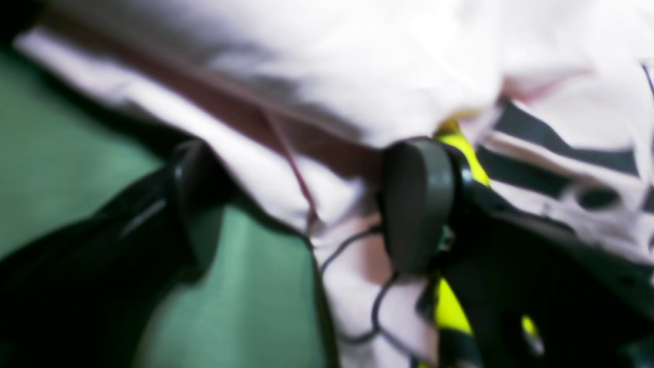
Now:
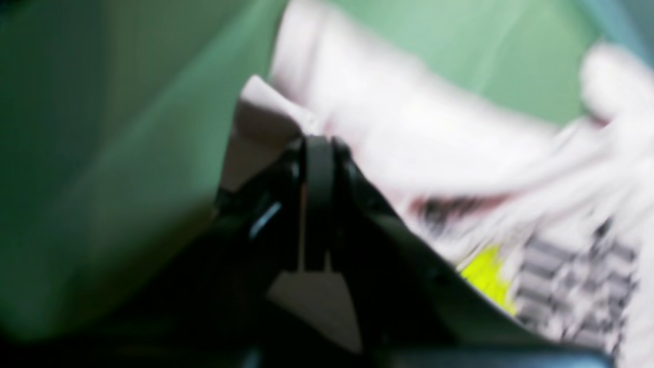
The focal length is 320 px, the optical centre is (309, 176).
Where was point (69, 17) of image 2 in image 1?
out of view
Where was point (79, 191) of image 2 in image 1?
out of view
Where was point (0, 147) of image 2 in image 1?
out of view
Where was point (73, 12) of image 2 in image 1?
out of view
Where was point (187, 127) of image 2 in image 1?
out of view
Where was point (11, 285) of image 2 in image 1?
out of view
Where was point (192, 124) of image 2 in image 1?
out of view
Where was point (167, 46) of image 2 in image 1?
out of view
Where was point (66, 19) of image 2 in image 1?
out of view
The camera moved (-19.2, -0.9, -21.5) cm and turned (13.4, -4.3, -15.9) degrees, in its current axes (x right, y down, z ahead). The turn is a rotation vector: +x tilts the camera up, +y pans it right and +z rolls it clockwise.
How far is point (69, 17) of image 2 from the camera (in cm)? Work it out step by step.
In image 1: out of view, so can't triangulate
Depth ≈ 23.0 cm
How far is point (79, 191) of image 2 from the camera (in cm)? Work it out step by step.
In image 1: out of view, so can't triangulate
Depth ≈ 20.8 cm
